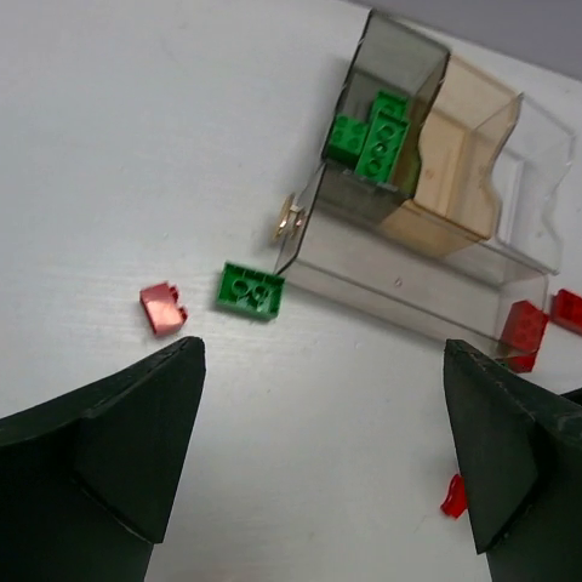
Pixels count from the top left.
**After applying np.flipud to the image, which would appear higher, the green brick at (249, 291) or the green lego at (378, 157)?**
The green brick

**If the green brick at (249, 291) were nudged slightly to the right in the image, would the gap between it and the green lego at (378, 157) in the photo shrink?**
Yes

**Which direction should the green brick at (249, 291) be nudged, right or left, to bring it sideways toward the green lego at (378, 157) in the picture?**
Right

